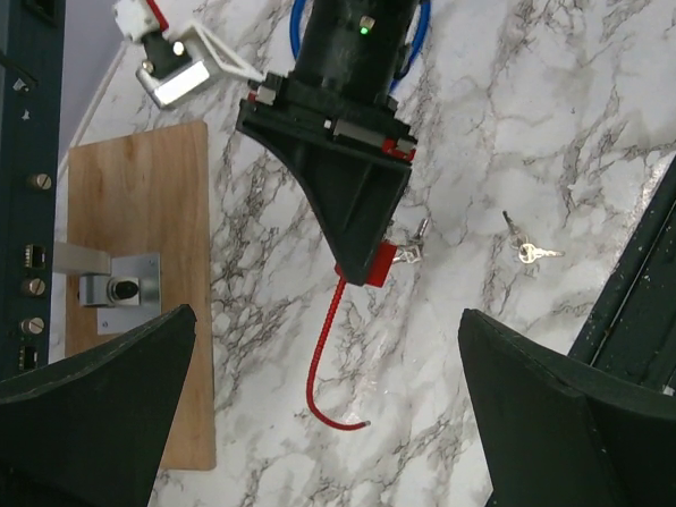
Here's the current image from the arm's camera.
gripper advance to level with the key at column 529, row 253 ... 8.9 in.
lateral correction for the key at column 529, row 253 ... Right 7.9 in.
